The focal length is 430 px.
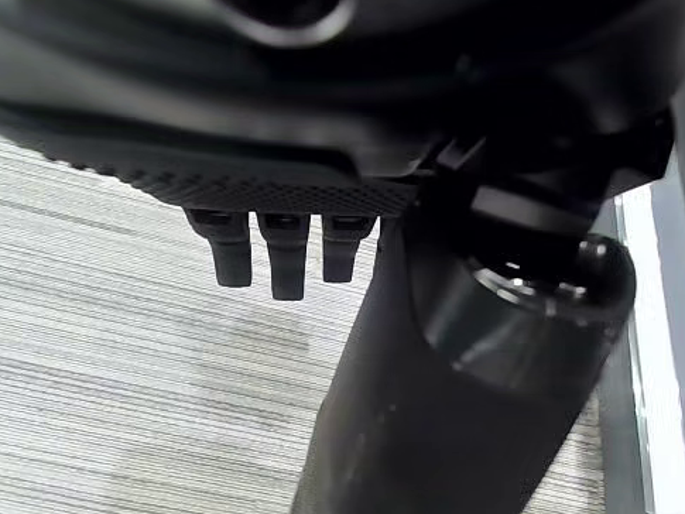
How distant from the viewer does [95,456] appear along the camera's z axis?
48.1 centimetres

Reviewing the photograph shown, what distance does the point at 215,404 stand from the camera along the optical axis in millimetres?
524

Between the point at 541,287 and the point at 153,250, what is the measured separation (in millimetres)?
616

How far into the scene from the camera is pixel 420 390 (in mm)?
69

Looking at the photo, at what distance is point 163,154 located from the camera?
63 mm

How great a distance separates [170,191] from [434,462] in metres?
0.066

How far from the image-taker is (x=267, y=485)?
19.35 inches

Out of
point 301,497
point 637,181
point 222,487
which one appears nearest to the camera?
point 637,181

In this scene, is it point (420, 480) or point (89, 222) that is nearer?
point (420, 480)

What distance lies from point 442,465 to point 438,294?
0.102 ft

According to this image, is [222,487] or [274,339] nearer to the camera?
[222,487]

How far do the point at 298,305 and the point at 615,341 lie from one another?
1.784 feet

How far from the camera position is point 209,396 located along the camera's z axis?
0.527 meters

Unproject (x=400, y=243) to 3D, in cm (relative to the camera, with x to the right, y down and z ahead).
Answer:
(1.0, -0.2, 7.1)

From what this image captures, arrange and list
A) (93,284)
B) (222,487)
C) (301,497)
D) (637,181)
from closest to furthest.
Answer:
(637,181) → (301,497) → (222,487) → (93,284)

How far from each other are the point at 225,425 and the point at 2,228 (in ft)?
1.350

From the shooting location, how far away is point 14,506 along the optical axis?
1.471 feet

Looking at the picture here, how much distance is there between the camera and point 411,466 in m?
0.073

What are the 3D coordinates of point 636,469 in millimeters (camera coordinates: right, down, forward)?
(394, 286, 560)

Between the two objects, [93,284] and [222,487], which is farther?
[93,284]

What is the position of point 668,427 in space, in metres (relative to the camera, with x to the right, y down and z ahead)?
(0.387, 0.202, 0.500)

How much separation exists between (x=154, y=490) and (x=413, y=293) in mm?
536

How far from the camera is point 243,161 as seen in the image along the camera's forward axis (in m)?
0.065
